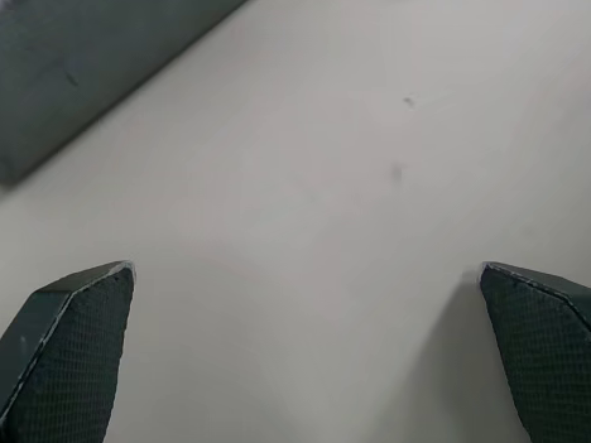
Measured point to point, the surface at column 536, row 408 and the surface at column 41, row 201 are 128 mm apart.
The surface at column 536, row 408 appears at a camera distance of 83 mm.
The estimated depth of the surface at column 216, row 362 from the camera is 103 mm.
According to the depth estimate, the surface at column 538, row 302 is 83 mm from the camera.
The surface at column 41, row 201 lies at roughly 136 mm from the camera.
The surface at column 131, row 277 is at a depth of 103 mm.
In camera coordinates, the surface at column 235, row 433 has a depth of 95 mm.
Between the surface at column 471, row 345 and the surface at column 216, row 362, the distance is 52 mm.
